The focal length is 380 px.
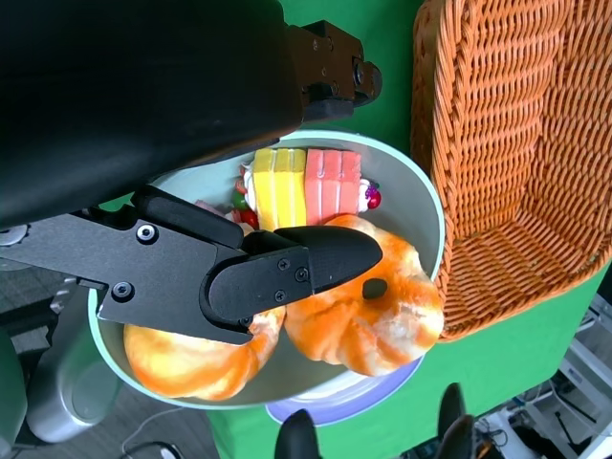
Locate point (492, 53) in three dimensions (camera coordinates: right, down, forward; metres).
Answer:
(0.130, -0.128, 0.268)

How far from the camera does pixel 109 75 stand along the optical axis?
0.067 metres

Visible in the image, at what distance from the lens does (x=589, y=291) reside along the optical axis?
0.569 metres

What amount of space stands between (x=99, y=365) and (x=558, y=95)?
50.8 centimetres

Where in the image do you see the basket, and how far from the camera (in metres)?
(515,143), 0.328 metres

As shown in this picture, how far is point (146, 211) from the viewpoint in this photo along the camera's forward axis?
106 millimetres

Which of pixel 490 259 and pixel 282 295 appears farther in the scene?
pixel 490 259

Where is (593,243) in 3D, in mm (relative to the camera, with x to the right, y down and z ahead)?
(265, 12, 350)

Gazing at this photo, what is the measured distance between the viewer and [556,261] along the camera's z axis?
369 mm

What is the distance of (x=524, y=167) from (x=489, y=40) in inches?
5.44

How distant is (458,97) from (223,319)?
0.618 feet

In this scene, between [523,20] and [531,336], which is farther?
[531,336]

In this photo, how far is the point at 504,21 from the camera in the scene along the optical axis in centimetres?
25.4

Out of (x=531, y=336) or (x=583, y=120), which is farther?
(x=531, y=336)

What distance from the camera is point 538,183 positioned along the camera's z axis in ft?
1.184

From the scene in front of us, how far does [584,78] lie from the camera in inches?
11.41

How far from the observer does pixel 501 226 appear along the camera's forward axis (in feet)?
1.287

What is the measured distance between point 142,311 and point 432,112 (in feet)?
0.656
